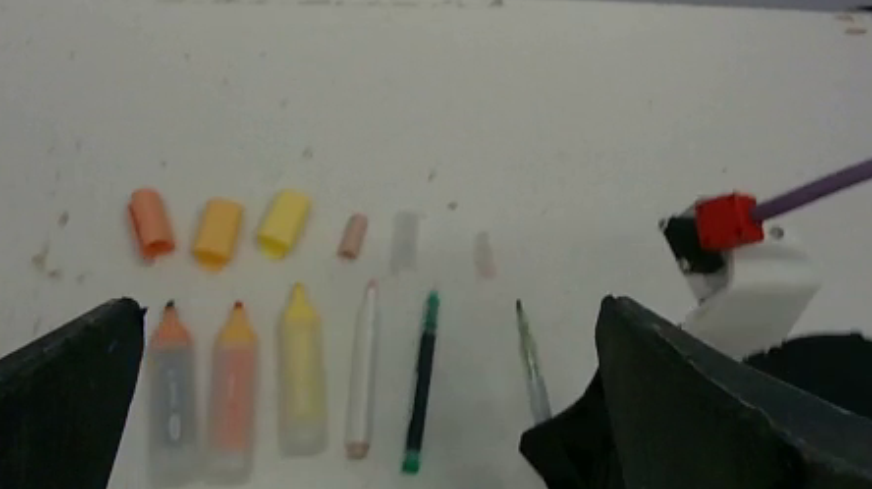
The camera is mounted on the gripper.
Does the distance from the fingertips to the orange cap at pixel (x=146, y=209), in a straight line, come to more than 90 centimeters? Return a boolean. false
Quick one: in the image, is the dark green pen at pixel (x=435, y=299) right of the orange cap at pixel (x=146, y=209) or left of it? right
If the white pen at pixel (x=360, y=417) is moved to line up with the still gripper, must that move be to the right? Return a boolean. true
